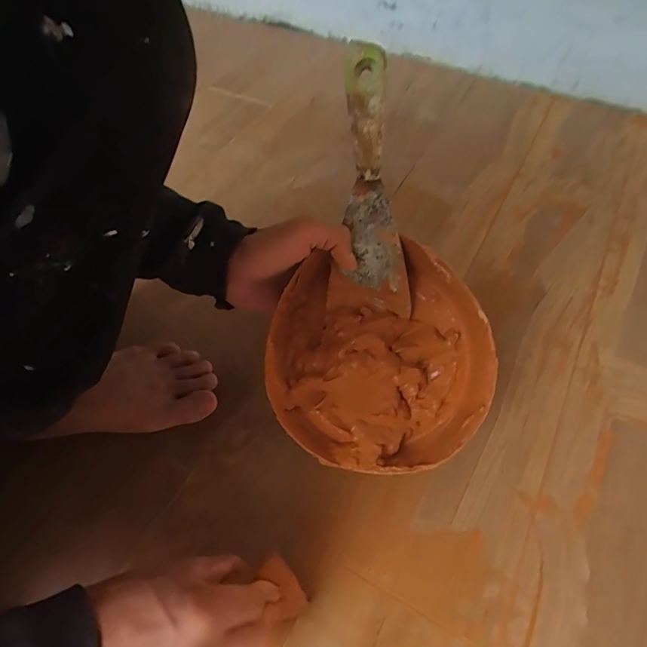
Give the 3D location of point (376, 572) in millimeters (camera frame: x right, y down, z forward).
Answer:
(46, 215, 389)

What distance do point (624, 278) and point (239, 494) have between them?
21.30 inches

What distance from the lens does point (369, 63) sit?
0.319m

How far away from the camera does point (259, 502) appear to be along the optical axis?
42.4cm

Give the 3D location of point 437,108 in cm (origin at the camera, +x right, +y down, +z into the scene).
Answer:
(20.4, -38.3, 80.6)

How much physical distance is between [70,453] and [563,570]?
0.452 metres

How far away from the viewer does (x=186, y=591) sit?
0.292 metres

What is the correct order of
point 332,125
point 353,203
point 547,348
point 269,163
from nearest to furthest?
1. point 353,203
2. point 547,348
3. point 269,163
4. point 332,125

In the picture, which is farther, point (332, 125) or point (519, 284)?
point (332, 125)

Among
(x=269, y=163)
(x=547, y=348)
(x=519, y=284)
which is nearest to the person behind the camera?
(x=547, y=348)

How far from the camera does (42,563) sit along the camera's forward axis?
1.197 ft

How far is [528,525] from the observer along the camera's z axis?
417 mm

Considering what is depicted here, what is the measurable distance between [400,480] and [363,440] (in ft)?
0.321

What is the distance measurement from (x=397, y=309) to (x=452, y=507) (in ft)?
0.647

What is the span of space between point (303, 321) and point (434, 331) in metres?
0.114

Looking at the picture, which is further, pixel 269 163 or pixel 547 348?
pixel 269 163

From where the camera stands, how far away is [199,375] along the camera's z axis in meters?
0.491

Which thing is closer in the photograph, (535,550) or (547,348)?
(535,550)

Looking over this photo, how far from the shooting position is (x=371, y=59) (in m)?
0.315

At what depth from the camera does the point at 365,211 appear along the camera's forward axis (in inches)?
14.14

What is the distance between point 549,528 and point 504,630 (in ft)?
0.318

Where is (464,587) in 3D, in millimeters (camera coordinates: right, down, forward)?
(121, 226, 386)

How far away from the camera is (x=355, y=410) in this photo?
14.31 inches
